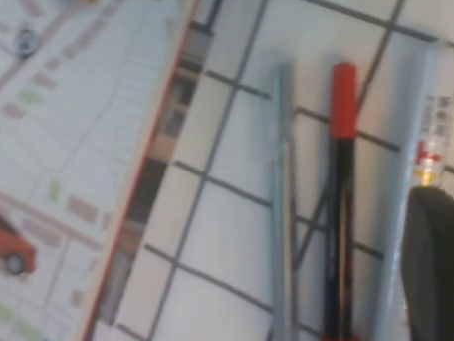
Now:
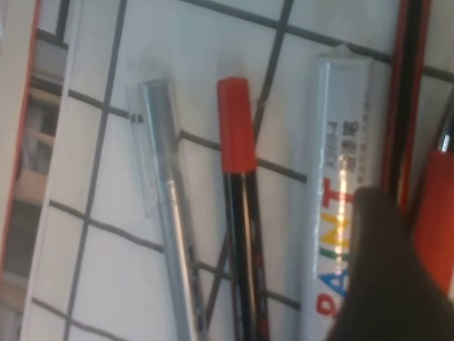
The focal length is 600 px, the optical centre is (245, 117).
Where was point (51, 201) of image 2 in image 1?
[176, 161]
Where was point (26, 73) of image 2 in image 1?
[177, 55]
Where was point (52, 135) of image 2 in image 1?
[187, 105]
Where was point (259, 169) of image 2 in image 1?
[358, 138]
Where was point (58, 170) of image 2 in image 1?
[187, 135]
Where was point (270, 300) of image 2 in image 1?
[356, 250]
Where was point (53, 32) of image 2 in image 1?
[204, 23]
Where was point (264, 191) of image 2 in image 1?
[361, 158]
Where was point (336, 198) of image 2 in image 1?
[427, 157]
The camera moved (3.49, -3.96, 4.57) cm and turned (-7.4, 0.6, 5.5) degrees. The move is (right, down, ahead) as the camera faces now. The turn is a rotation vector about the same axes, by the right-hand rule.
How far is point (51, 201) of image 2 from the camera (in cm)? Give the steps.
Match in image 1: (176, 161)
Lens distortion: small
With the camera's turn undone = (176, 161) rotated by (7.4, -0.6, -5.5) degrees = (171, 90)
Parallax in x = 171 - 51 = 120 px
Pixels from centre = 171 - 245 = -74 px
Depth = (focal length × move right - pixels from centre × move ahead) / parallax = (600 × 3.49 - (-74) × 4.57) / 120 = (2094 - (-338.18)) / 120 = 2432.18 / 120 = 20.3 cm
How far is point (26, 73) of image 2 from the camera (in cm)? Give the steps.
Match in image 1: (177, 55)
Lens distortion: small
With the camera's turn undone = (177, 55) rotated by (7.4, -0.6, -5.5) degrees = (160, -17)
Parallax in x = 160 - 26 = 134 px
Pixels from centre = 160 - 245 = -85 px
Depth = (focal length × move right - pixels from centre × move ahead) / parallax = (600 × 3.49 - (-85) × 4.57) / 134 = (2094 - (-388.45)) / 134 = 2482.45 / 134 = 18.5 cm
